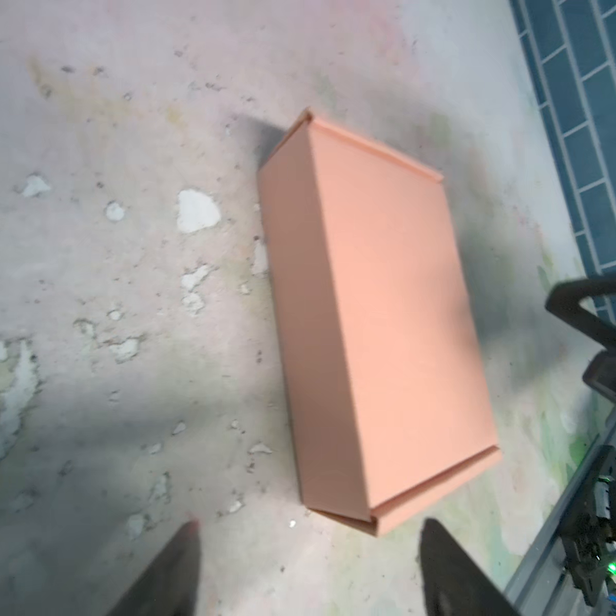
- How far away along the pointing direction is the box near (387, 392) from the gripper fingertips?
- 0.05 m
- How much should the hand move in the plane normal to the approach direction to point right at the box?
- 0.03 m to the right, 0.01 m up
